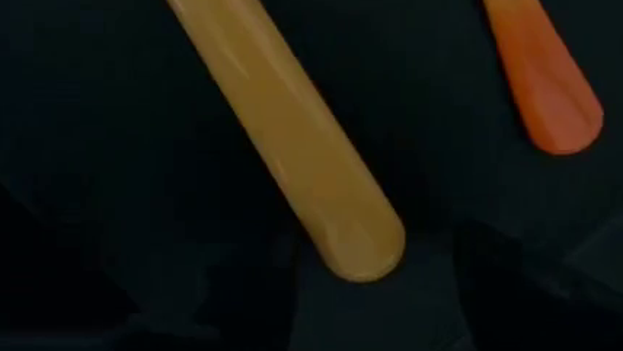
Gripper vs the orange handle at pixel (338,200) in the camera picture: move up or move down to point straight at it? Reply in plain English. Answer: Up, in its own frame.
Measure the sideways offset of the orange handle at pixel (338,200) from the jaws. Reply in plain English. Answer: Best guess: 1.0 cm to the left.
